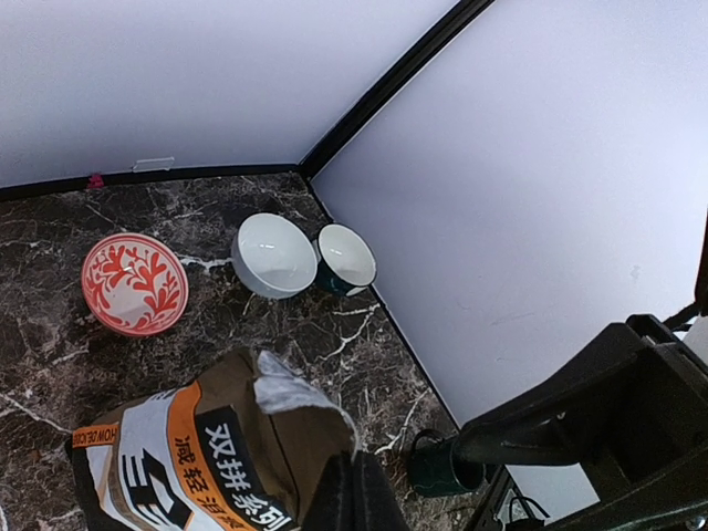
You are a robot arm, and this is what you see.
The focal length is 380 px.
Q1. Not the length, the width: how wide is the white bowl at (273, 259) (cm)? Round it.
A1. 11 centimeters.

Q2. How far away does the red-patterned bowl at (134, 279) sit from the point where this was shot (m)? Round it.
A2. 0.38 meters.

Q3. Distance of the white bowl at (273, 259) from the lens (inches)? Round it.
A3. 20 inches.

